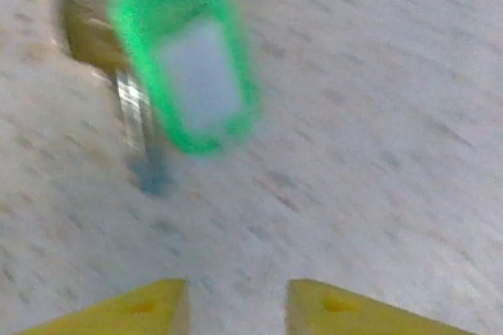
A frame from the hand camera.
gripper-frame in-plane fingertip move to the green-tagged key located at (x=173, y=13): Left: 1.3 centimetres and up: 4.4 centimetres.
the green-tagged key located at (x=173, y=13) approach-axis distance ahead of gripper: 3.3 centimetres.
